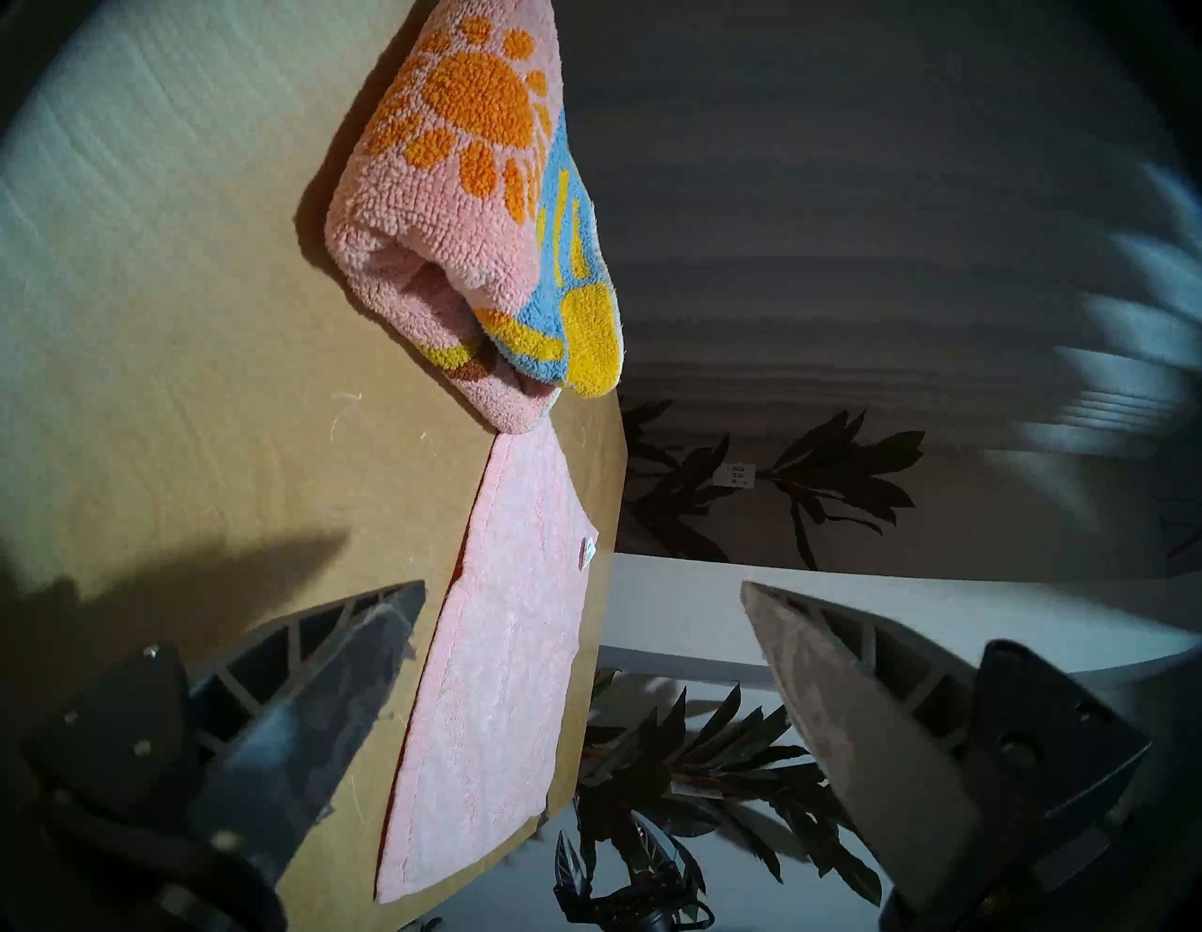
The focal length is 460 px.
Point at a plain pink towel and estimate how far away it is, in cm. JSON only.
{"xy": [501, 664], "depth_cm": 32.1}
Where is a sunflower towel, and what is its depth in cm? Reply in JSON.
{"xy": [481, 215], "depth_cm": 14.0}
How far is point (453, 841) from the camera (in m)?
0.25
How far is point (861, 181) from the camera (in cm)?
82.5
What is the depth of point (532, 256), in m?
0.17
